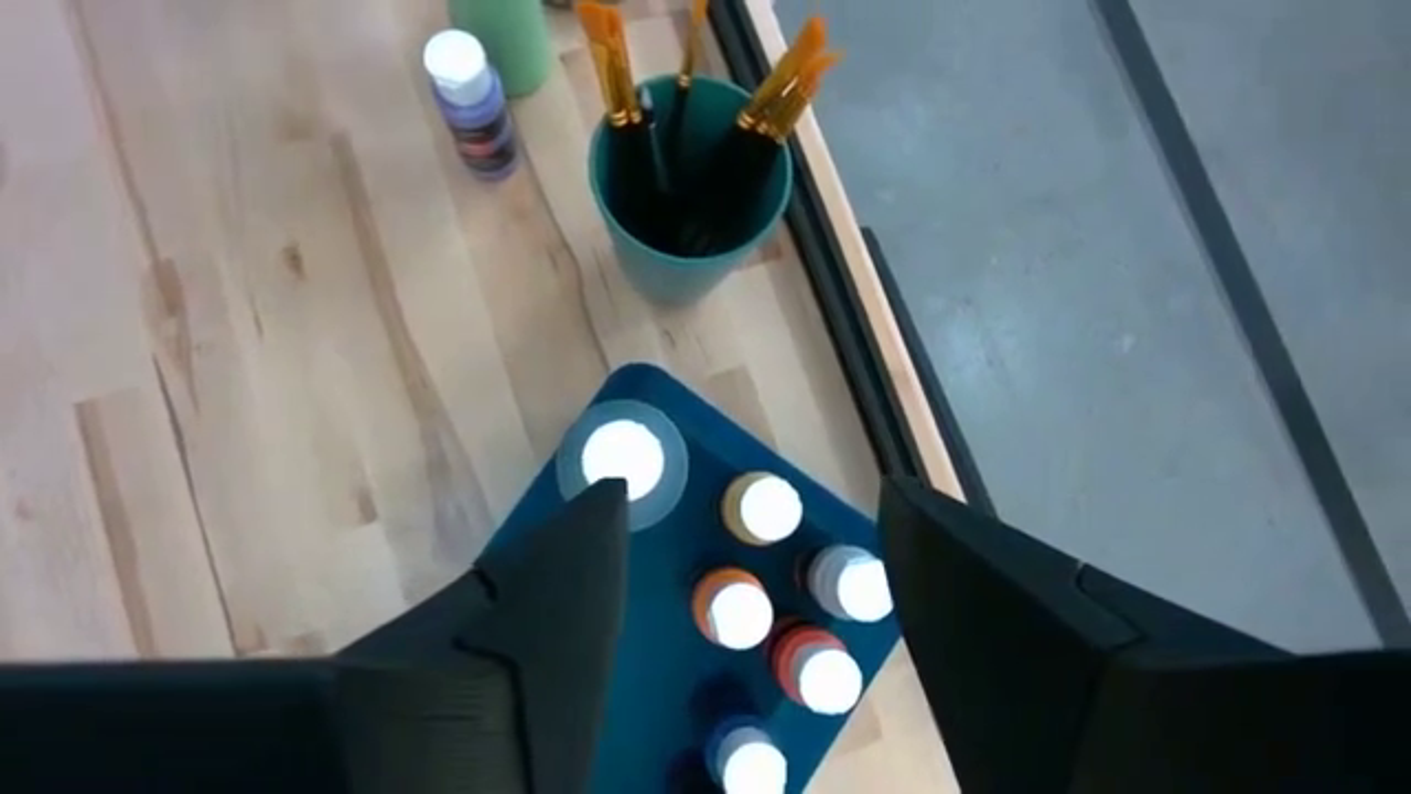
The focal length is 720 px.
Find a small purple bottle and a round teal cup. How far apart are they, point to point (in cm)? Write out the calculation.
Small purple bottle: pixel (468, 89), depth ≈ 33.3 cm
Round teal cup: pixel (697, 274), depth ≈ 32.4 cm
Difference across the image ≈ 13.8 cm
Depth difference = 33.3 − 32.4 = 0.9 cm
Total distance = √(difference across the image² + depth difference²) = √(13.8² + 0.9²) = 13.8 cm
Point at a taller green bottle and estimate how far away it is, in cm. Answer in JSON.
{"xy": [525, 47], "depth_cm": 39.0}
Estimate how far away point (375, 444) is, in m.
0.392
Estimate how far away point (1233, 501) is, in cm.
135.1
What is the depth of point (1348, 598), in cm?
134.3
